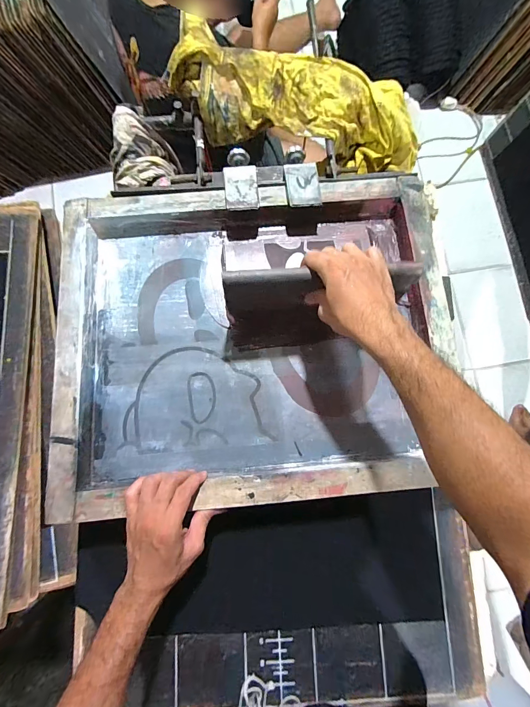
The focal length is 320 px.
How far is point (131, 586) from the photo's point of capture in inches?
14.41

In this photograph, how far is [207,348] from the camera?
50.2cm

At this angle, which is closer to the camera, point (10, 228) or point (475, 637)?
point (475, 637)

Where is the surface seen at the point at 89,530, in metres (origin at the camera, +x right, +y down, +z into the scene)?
(-0.264, 0.267, 0.484)

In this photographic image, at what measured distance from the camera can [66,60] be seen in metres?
1.007

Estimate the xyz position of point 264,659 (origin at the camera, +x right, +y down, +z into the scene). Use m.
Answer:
(-0.001, 0.448, 0.470)

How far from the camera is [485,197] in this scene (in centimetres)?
136.2

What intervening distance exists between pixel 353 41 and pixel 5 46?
4.404ft

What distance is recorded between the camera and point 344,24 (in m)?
1.457

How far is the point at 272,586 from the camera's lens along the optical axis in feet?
1.616

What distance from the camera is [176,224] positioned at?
54.0 cm

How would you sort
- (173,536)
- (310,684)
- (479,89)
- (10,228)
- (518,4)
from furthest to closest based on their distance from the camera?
(479,89) > (518,4) > (10,228) > (310,684) > (173,536)

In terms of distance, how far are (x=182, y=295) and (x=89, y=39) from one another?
1.160 meters

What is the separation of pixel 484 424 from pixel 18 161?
1823 millimetres

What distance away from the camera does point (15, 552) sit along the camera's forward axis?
1.944 ft

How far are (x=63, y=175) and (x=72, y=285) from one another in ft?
4.366

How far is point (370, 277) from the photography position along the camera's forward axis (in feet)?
1.135

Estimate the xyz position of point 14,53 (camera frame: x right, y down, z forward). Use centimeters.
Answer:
(-74.6, -89.3, 95.9)

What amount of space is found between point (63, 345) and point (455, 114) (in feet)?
6.121

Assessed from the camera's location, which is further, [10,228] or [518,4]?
[518,4]

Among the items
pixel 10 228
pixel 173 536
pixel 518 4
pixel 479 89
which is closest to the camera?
pixel 173 536

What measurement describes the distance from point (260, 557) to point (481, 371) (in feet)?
4.032

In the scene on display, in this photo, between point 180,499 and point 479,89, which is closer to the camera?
point 180,499
